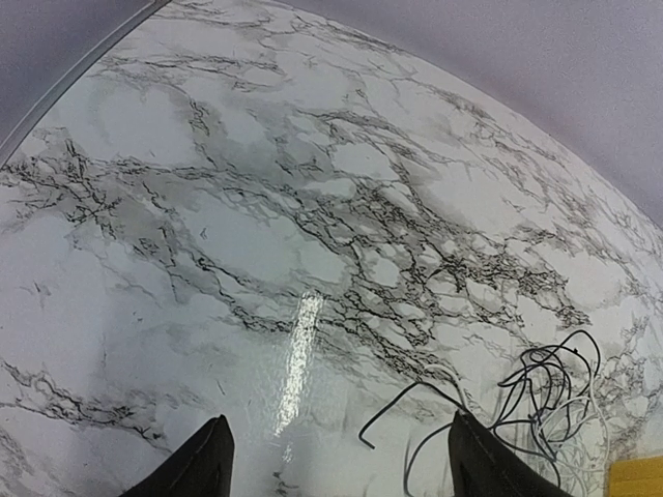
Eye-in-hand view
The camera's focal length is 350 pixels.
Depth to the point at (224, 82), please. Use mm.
269 mm
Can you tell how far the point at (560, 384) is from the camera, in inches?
9.9 in
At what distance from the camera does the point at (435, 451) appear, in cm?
19.1 cm
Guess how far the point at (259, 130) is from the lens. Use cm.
25.6 cm
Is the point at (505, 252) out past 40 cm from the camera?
no
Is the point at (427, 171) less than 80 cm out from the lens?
yes
